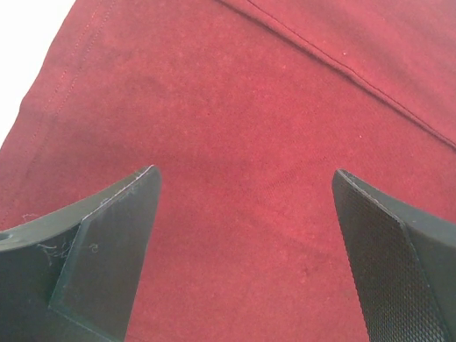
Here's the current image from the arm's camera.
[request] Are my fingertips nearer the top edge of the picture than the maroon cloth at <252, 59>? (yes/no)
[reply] no
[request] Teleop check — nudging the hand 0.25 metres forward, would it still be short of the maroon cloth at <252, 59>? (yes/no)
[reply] no
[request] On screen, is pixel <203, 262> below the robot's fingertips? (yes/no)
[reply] yes
